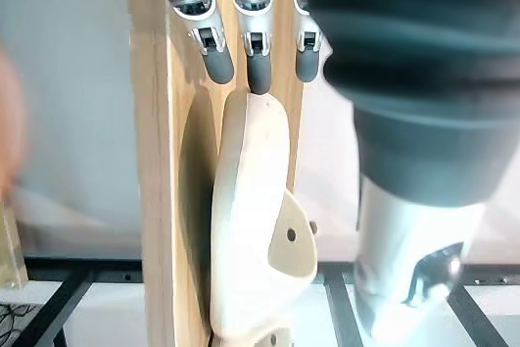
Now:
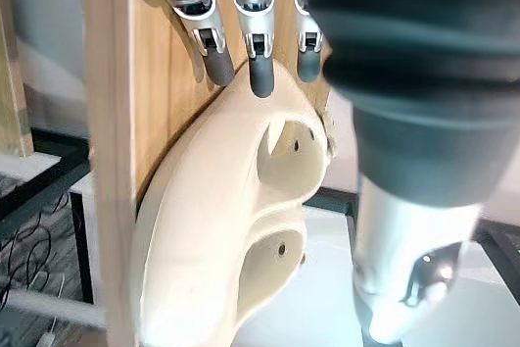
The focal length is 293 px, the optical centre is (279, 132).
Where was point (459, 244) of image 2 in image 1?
on the gripper
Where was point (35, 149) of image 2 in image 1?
[30, 278]
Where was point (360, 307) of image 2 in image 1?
on the gripper
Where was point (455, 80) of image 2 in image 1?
on the gripper
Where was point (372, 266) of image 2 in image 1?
on the gripper
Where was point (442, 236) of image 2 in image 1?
on the gripper
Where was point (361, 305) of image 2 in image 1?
on the gripper
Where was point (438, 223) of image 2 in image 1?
on the gripper
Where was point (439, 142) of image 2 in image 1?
on the gripper
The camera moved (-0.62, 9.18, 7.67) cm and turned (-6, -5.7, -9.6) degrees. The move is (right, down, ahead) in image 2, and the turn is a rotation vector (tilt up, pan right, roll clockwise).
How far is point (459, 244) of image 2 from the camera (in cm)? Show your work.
Match in image 1: it moves with the camera, so can't triangulate
Depth ≈ 6.8 cm
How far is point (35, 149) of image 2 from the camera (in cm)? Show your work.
Match in image 1: (30, 278)
Lens distortion: small
Without the rotation = (30, 278) rotated by (6, 5.7, 9.6) degrees = (68, 197)
Parallax in y = 197 − 149 = 48 px
Pixels from centre = 197 − 132 = 65 px
Depth = (focal length × move down − pixels from centre × move ahead) ÷ parallax = (293 × 9.18 − 65 × 7.67) ÷ 48 = (2689.74 − 498.55) ÷ 48 = 2191.19 ÷ 48 = 45.6 cm
